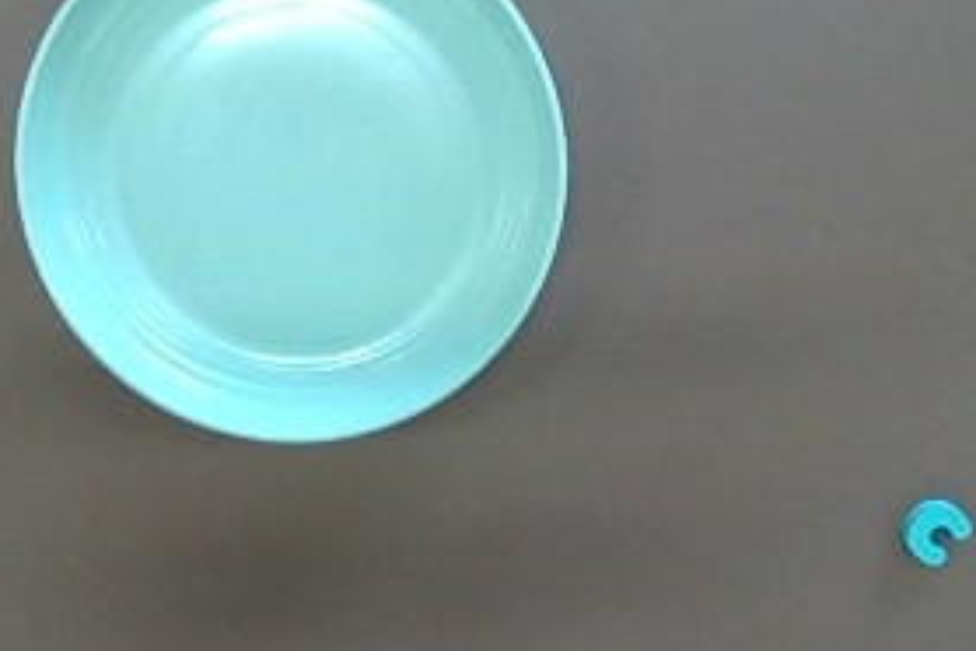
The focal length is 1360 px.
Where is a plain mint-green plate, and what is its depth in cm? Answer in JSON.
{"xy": [295, 169], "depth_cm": 50.5}
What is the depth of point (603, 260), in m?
0.52
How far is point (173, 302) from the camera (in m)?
0.52
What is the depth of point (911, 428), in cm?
52.8
